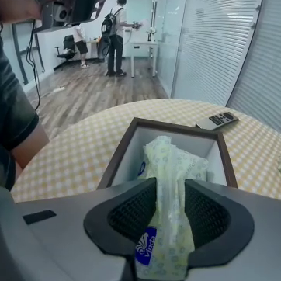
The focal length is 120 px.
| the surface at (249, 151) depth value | 21.1 centimeters |
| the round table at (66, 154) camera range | 24.3 centimeters |
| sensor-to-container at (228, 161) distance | 10.9 centimeters |
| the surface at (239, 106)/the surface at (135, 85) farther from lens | the surface at (135, 85) |
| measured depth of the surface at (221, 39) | 47.4 centimeters |
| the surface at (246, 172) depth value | 18.1 centimeters |
